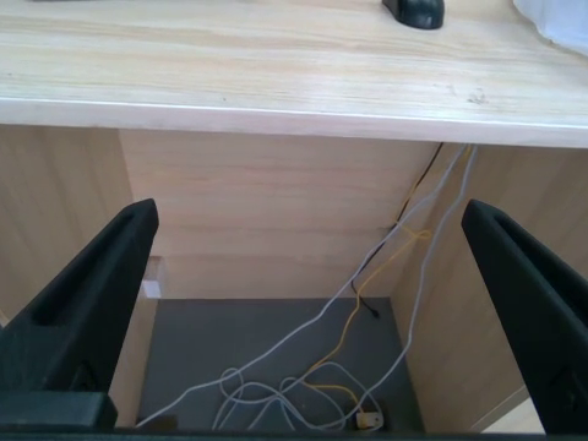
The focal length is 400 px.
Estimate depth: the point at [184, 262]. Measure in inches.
Its depth is about 41.6 in.
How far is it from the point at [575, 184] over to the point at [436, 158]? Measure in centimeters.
My estimate is 30.0 cm.
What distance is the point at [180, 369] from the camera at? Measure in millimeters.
1033 mm or so.
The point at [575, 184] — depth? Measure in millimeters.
The depth is 604 mm.
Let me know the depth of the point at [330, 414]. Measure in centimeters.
It's about 101.0 cm away.
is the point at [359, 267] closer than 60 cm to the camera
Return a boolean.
False
